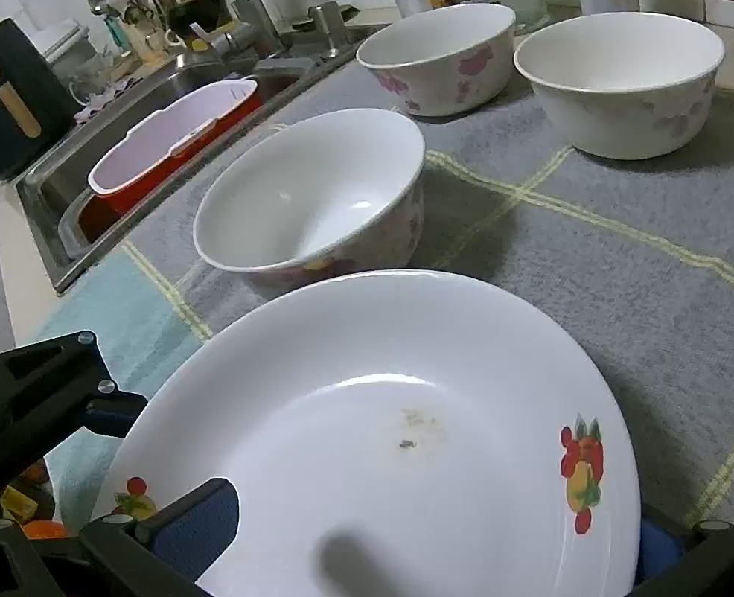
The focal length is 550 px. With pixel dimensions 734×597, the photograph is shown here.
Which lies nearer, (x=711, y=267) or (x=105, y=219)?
(x=711, y=267)

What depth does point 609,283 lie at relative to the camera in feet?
0.686

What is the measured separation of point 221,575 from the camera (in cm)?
15.8

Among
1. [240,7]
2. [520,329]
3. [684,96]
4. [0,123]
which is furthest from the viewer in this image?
[0,123]

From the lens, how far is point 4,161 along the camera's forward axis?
3.013 feet

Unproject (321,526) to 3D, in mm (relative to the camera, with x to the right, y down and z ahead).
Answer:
(-15, 70, 161)

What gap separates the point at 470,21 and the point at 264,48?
1.304 ft

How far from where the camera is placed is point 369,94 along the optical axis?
1.403 ft

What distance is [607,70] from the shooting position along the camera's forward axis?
11.12 inches

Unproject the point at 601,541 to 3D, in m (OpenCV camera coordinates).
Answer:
(0.051, 0.052, 0.104)

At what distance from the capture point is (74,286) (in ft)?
1.363

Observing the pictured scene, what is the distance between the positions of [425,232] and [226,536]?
18.7 cm

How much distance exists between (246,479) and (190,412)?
3.1 cm

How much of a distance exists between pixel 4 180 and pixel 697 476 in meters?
1.278

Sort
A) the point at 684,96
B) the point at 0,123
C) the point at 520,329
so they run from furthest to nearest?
the point at 0,123 → the point at 684,96 → the point at 520,329

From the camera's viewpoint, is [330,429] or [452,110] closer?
[330,429]

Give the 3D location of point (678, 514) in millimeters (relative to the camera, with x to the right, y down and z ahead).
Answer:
(93, 63, 138)

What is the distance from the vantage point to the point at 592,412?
126 mm

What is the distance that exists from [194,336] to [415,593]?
0.633 ft

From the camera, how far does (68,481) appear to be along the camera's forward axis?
253 millimetres

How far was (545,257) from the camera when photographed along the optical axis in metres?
0.233

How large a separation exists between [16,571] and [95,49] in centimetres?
157.7

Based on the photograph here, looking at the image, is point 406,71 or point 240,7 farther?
point 240,7
